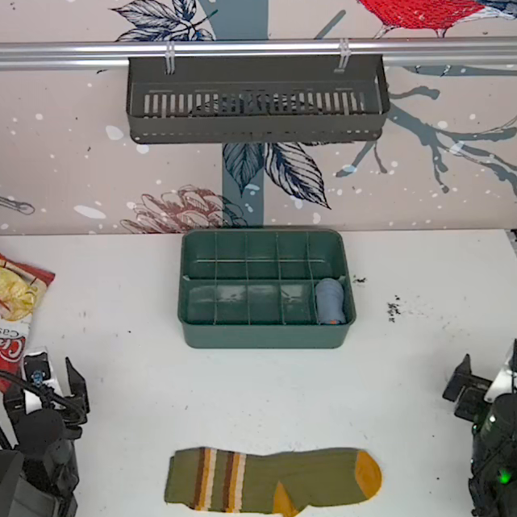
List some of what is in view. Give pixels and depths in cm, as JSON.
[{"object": "grey rolled item in tray", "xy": [330, 296], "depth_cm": 104.4}, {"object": "green compartment tray", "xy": [241, 288], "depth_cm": 110.8}, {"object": "black hanging basket", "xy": [173, 98], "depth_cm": 95.3}]
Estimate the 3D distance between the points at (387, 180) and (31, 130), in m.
0.69
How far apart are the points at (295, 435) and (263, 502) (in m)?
0.13
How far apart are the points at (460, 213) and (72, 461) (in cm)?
90.9
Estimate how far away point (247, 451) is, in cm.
92.4
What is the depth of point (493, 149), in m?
1.11
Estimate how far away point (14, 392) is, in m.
0.82
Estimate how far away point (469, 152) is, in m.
1.13
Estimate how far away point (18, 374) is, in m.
0.87
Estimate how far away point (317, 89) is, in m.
0.95
